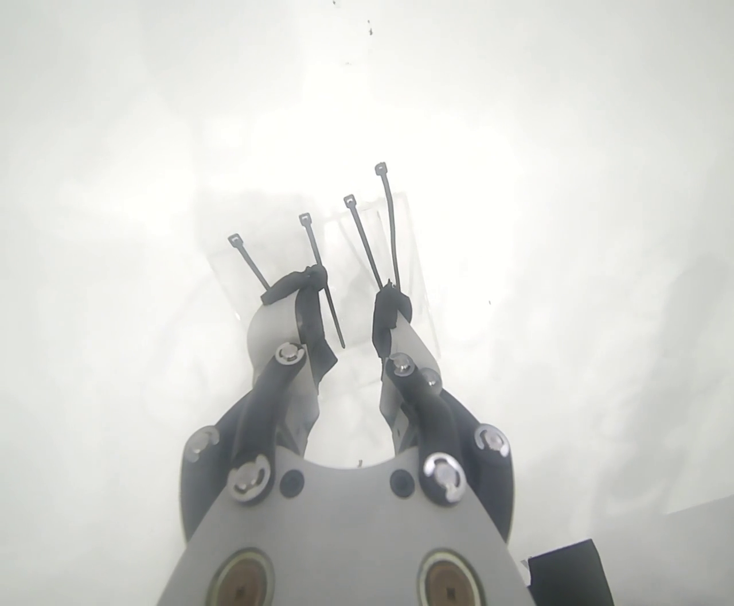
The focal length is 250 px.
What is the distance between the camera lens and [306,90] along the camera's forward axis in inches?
5.33

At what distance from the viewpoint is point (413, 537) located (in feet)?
0.162

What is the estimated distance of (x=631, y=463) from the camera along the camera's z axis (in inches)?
11.10

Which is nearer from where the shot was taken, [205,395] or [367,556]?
[367,556]

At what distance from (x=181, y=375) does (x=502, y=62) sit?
0.273 m

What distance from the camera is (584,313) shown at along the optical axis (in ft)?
0.688

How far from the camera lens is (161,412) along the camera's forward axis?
17.6 centimetres

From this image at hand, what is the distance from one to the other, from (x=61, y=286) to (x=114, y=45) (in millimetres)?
126

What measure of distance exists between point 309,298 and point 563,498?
37.0 cm

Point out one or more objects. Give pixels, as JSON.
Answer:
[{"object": "clear holder", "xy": [361, 264]}]

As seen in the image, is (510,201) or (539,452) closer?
(510,201)

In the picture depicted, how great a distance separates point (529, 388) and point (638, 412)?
14.2cm

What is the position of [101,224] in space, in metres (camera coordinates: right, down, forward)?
(-0.137, -0.042, 0.139)

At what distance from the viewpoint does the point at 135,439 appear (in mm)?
178

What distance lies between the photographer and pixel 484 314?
19.5cm

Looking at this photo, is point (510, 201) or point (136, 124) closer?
point (136, 124)

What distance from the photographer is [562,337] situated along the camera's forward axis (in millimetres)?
213

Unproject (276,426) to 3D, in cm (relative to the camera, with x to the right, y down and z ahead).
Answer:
(-2.1, 3.5, 7.2)
